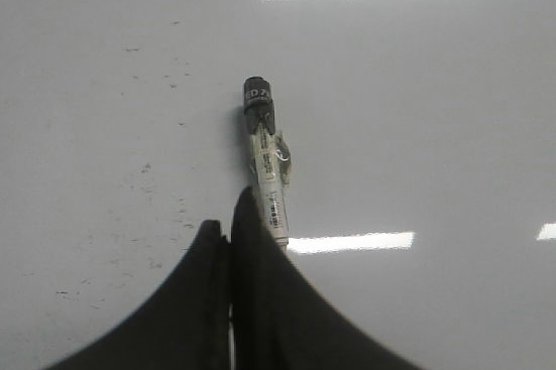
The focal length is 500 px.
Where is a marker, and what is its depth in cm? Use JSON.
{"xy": [268, 149], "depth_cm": 33.5}
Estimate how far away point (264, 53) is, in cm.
37.9
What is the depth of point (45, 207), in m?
0.34
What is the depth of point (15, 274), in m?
0.33
